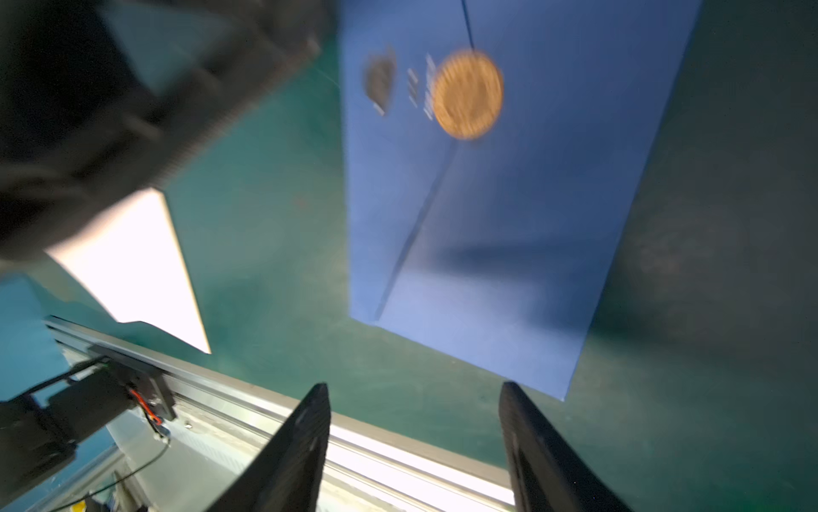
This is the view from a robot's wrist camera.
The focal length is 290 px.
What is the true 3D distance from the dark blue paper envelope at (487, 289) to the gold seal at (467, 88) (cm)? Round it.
8 cm
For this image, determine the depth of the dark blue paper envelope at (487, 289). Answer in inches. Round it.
5 in
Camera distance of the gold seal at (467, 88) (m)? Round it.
0.10 m
